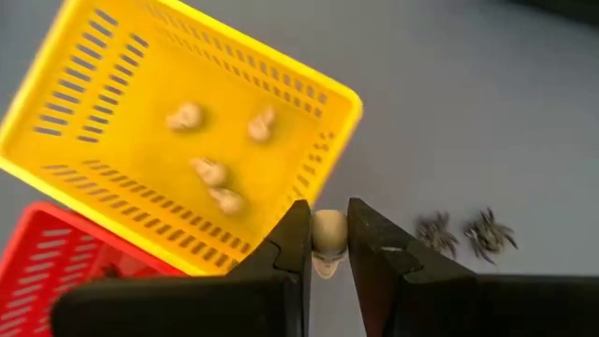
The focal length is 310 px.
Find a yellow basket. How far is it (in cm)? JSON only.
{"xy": [136, 56], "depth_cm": 19.3}
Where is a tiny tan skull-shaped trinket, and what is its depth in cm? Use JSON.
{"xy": [329, 219], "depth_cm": 10.0}
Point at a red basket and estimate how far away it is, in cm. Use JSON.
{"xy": [63, 252], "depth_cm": 17.7}
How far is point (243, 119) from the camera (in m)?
0.201
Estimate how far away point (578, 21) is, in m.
0.192
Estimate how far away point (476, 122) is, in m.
0.198
